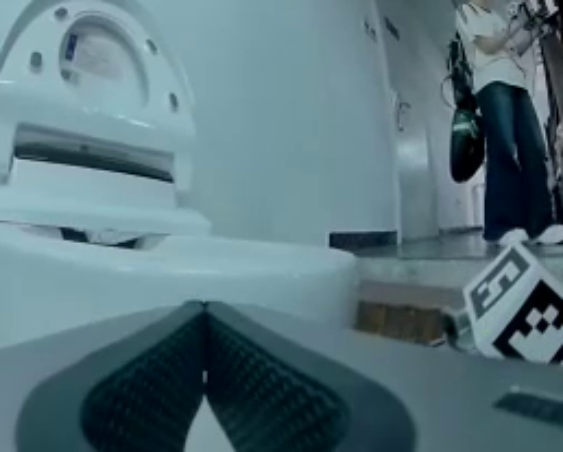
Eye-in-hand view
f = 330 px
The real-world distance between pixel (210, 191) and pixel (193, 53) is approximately 0.438 m.
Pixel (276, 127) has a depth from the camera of 1.215 m.
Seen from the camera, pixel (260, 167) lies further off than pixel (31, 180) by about 0.755 m.
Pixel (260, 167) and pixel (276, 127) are 0.185 m apart.
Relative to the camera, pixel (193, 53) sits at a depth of 0.894 m.
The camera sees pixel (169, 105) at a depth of 0.608 m.
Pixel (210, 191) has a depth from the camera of 0.969 m.
